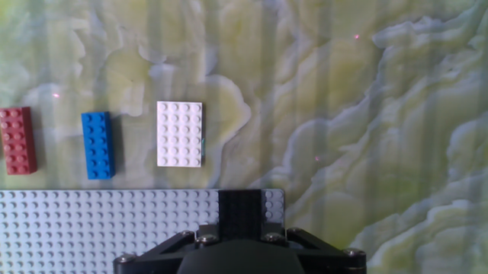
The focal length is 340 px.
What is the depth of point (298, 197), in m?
0.262
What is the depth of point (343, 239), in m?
0.268
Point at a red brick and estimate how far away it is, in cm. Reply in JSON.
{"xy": [16, 140], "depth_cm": 24.1}
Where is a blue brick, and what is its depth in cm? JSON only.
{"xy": [97, 144], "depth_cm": 24.2}
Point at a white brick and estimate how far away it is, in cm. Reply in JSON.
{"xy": [181, 133], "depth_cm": 24.8}
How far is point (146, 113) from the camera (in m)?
0.250
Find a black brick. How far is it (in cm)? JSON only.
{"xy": [240, 211], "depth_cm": 24.2}
